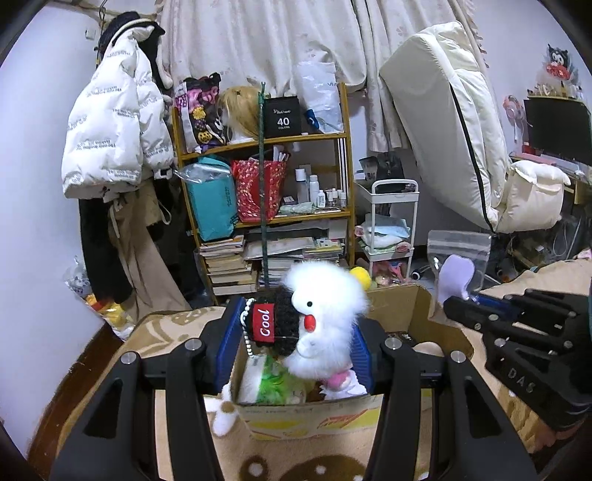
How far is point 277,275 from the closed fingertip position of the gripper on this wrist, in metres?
0.917

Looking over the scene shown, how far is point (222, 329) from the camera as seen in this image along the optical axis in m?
0.085

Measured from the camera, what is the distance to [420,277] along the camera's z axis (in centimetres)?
111.6

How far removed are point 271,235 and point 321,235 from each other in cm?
23.2

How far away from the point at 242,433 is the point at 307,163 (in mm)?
1113

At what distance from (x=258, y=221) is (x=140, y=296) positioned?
656 mm

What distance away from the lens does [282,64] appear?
2.558ft

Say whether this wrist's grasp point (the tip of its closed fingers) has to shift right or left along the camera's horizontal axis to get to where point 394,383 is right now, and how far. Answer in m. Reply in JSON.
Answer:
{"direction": "right", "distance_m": 0.031}

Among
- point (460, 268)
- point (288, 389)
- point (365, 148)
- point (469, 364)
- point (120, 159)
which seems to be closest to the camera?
point (469, 364)

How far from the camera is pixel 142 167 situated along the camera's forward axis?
27.23 inches

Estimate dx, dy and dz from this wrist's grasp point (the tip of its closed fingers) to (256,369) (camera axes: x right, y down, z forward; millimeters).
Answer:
(-32, 81, 51)

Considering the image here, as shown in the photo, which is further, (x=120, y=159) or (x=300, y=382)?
(x=120, y=159)

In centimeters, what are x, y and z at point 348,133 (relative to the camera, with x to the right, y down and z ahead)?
(21.5, -41.7, 79.9)

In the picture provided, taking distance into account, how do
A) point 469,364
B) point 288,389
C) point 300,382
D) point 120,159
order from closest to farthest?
point 469,364, point 288,389, point 300,382, point 120,159

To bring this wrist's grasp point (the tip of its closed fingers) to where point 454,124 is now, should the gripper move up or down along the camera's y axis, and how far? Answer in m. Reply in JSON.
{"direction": "up", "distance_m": 0.400}

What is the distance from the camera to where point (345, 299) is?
9.8cm

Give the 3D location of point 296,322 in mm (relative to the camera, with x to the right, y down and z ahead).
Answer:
(2, 35, 95)

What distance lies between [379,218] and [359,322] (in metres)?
0.954

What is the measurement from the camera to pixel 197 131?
77.0 centimetres

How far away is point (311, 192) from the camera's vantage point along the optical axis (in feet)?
3.273

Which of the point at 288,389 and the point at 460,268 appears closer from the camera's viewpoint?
the point at 460,268

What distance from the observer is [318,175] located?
1.104 meters

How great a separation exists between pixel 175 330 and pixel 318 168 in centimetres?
95.7

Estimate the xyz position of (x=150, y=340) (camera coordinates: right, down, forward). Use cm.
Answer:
(-29.5, 20.6, 37.2)

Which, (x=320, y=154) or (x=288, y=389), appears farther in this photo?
(x=320, y=154)

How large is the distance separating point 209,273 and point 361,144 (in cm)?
99.6

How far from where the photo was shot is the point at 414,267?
1216 millimetres
